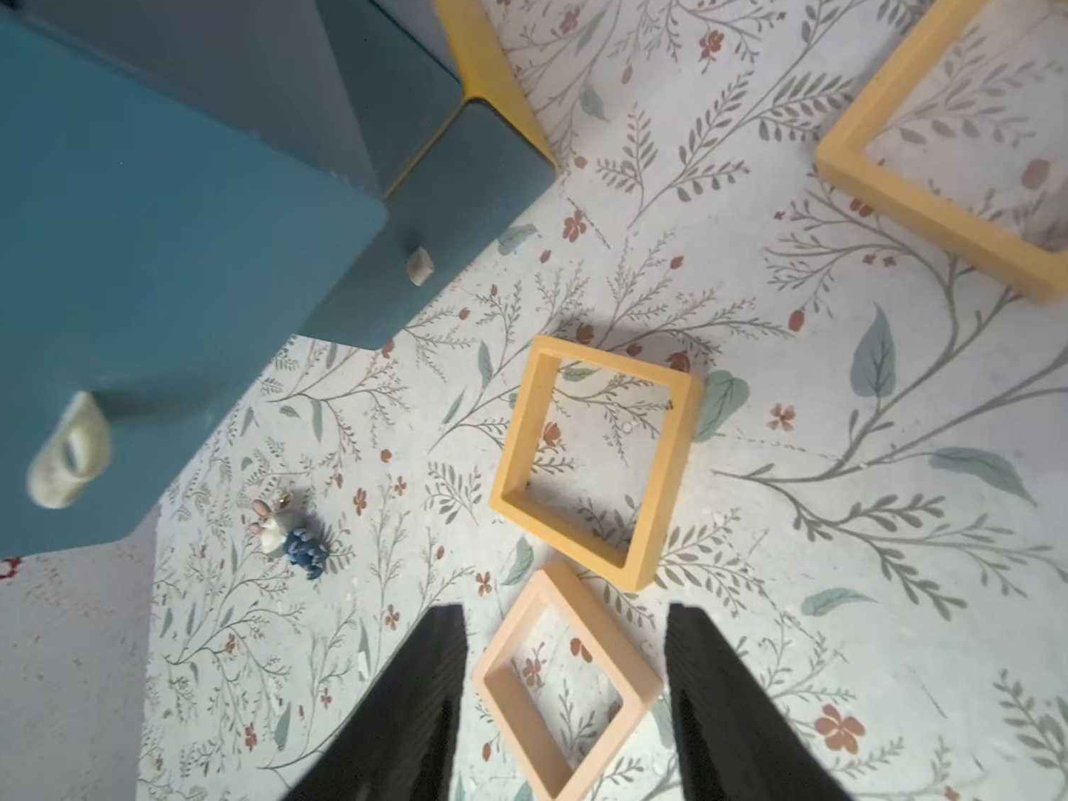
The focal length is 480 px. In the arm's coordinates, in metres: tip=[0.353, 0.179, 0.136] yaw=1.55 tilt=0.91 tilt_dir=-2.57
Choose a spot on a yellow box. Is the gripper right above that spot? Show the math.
Yellow box: pixel (628, 567)
Going straight down, the gripper lands at: (749, 565)
Gap right in the picture ~ -0.045 m
Gap up in the picture ~ -0.002 m
Picture right, in the arm's axes = (cos(yaw), sin(yaw)) = (cos(1.55), sin(1.55)) = (0.021, 1.000)
Picture up, in the arm's axes = (-sin(yaw), cos(yaw)) = (-1.000, 0.021)
Move = gap right * picture right + gap up * picture up = -0.045 * (0.021, 1.000) + (-0.002) * (-1.000, 0.021) = (0.001, -0.045) m
Target = tip + move = (0.353, 0.179) + (0.001, -0.045) = (0.354, 0.134) m
Distance to move = sqrt(0.001**2 + (-0.045)**2) = 0.045 m
Lined up (within 0.02 m)? 0.045 >= 0.02, so no
